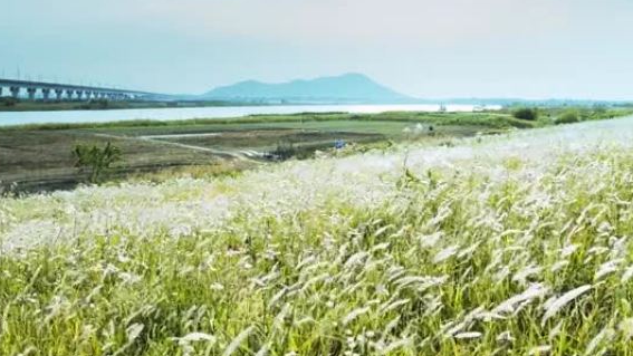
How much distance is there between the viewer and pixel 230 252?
5.45m

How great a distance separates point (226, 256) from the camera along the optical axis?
539 centimetres

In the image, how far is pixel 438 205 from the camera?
6.53 m

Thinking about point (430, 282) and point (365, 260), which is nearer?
point (430, 282)

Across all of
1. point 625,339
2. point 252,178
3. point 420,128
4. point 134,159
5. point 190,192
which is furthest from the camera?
point 134,159

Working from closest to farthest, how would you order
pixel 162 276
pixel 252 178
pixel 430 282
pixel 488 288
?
pixel 430 282, pixel 488 288, pixel 162 276, pixel 252 178

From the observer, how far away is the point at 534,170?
26.0 feet

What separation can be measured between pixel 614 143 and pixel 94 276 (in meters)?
10.6

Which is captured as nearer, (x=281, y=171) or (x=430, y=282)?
(x=430, y=282)

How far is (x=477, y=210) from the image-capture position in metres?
5.57

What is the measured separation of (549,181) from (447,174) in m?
2.38

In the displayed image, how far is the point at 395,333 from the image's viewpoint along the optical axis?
3.50 m

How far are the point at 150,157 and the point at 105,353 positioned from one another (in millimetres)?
64209

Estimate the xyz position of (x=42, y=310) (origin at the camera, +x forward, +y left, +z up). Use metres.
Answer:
(4.35, 2.04, -0.99)

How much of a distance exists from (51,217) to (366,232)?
9.21 meters

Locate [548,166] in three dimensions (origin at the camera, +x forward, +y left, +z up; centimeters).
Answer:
(863, -336, 16)

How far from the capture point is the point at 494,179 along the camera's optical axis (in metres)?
7.62

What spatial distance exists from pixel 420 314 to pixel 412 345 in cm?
113

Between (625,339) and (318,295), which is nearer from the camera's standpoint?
(625,339)

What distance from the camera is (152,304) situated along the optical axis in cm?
407

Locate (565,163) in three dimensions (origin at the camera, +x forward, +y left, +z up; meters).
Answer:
(8.94, -3.73, 0.22)

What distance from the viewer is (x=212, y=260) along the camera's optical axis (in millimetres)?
5104

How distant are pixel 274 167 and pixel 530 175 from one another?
74.5 ft
